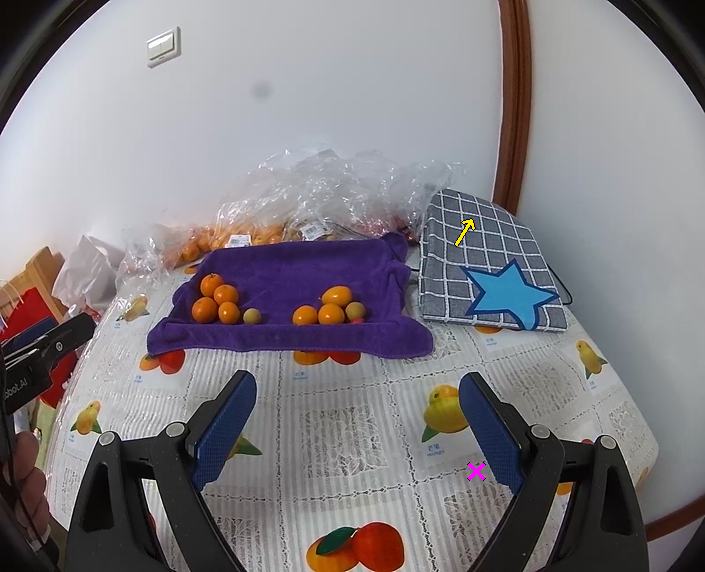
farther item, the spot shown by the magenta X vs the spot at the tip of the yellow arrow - the spot at the tip of the yellow arrow
